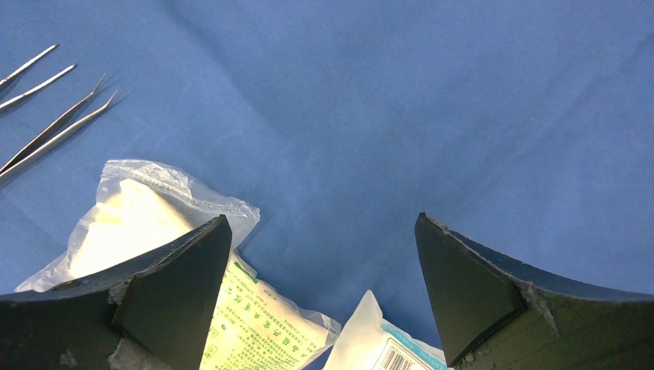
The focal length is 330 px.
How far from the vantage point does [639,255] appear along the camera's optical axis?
276 millimetres

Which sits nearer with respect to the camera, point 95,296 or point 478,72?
point 95,296

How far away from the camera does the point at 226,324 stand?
19.9 cm

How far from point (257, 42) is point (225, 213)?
4.53 inches

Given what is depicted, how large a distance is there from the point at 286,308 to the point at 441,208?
0.432 feet

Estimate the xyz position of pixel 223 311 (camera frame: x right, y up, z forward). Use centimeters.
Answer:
(-6.2, -7.6, 20.2)

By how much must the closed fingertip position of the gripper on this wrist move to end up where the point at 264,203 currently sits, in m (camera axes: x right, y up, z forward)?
(-0.040, 0.005, 0.080)

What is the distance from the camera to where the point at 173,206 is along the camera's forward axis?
0.688 feet

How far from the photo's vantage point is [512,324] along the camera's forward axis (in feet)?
0.241

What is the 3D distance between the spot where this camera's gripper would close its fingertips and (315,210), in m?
0.085

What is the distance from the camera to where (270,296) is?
213 mm

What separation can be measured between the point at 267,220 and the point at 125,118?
4.45 inches

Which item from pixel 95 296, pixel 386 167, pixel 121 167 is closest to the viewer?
pixel 95 296

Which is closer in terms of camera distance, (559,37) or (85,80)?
(85,80)

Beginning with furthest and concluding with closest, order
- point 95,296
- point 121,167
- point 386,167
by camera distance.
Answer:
point 386,167, point 121,167, point 95,296

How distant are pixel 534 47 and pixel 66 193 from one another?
344 millimetres

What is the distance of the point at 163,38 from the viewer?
0.700 feet

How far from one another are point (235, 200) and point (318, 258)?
0.071 metres

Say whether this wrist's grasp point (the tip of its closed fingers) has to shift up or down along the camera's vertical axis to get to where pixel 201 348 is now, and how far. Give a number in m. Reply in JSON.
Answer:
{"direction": "down", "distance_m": 0.040}

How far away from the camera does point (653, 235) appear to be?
27.6 centimetres

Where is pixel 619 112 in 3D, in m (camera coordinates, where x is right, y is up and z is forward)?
(0.235, 0.059, 0.264)

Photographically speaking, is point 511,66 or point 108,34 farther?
point 511,66

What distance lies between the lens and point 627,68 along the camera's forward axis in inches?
10.33

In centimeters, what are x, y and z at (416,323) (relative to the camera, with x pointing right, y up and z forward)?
(6.9, -10.3, 25.0)

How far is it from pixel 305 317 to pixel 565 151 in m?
0.235

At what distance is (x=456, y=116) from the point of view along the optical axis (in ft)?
0.803

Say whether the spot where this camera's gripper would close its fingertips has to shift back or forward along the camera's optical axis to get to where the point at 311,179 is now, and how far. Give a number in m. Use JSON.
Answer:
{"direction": "forward", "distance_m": 0.083}
